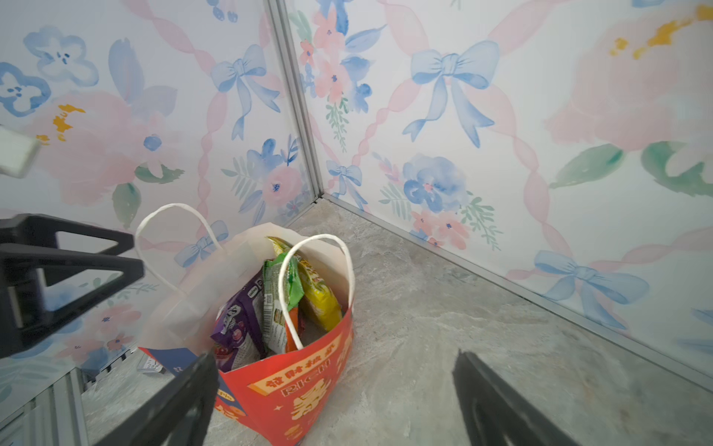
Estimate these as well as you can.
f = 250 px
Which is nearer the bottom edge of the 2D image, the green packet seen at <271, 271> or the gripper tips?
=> the gripper tips
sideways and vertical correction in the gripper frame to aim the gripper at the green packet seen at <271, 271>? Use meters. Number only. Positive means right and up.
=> -0.09, -0.13
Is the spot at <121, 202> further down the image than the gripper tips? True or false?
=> false
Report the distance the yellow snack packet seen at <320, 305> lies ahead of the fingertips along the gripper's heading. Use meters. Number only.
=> 0.17
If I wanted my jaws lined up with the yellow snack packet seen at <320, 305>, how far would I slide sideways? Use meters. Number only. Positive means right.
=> -0.02
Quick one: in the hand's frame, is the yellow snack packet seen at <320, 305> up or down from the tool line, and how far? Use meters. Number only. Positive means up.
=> -0.13
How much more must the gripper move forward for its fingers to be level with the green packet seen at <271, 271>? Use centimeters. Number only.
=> 23
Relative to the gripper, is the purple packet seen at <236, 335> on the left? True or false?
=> true
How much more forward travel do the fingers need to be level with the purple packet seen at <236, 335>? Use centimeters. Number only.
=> 16
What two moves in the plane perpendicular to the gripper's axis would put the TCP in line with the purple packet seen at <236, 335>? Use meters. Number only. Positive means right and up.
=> -0.13, -0.18
